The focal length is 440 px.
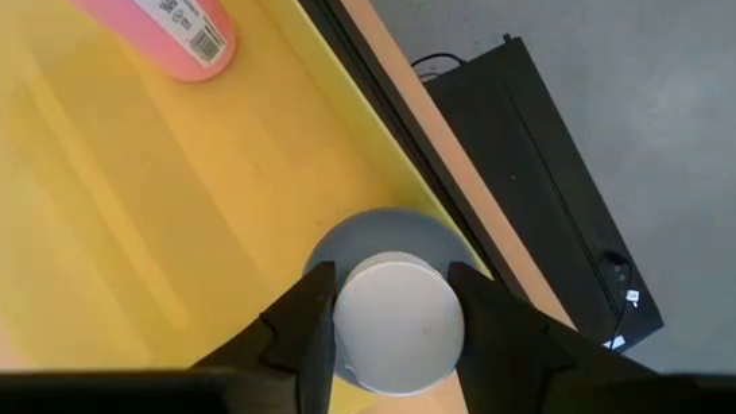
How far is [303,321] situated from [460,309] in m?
0.034

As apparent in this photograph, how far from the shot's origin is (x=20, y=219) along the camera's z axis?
9.60 inches

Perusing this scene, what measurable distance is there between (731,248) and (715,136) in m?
0.291

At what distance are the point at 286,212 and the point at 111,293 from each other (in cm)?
11.1

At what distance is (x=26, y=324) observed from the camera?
0.243 metres

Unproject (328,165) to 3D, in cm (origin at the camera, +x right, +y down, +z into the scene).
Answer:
(-2.3, -2.4, 24.9)

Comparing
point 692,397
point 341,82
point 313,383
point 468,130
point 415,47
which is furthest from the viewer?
point 415,47

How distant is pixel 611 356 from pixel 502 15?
1225 millimetres

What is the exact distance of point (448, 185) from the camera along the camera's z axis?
235 millimetres

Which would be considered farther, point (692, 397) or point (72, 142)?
point (72, 142)

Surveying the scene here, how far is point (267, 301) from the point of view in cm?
24.7

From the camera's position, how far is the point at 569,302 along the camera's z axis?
22.46 inches

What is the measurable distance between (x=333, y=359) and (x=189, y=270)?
0.595ft

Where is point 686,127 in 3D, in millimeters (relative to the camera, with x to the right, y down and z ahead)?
(822, -205, 1146)

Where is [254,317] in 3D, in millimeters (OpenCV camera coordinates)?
(-65, 63, 247)

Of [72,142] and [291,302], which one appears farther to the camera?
[72,142]

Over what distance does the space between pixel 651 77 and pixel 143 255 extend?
1.295 m

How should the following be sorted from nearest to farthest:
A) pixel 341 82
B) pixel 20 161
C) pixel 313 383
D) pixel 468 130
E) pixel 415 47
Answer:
1. pixel 313 383
2. pixel 341 82
3. pixel 20 161
4. pixel 468 130
5. pixel 415 47

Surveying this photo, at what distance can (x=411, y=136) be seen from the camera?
0.774 ft

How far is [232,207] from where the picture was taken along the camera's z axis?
0.247 meters

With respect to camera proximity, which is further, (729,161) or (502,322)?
(729,161)

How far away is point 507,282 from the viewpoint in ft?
0.770

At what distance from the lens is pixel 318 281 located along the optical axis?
0.297 ft
